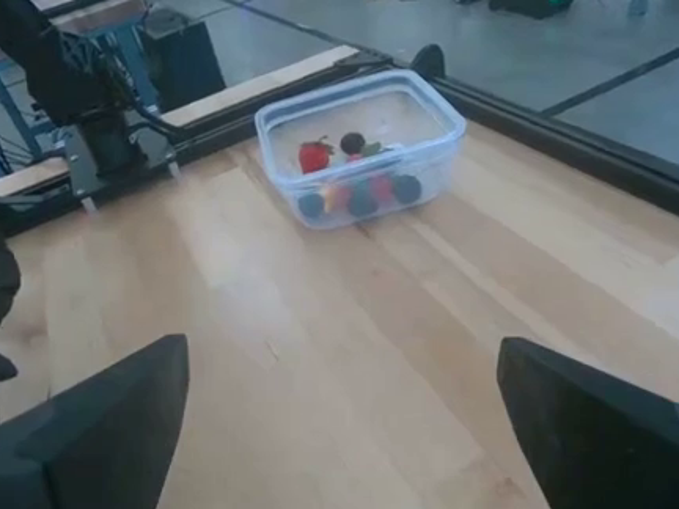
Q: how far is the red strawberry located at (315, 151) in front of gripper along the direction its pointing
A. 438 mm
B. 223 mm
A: A
